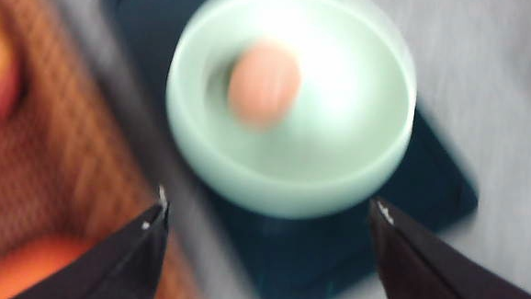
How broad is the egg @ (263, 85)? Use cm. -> 4.4 centimeters
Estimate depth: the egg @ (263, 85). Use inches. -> 10.0 inches
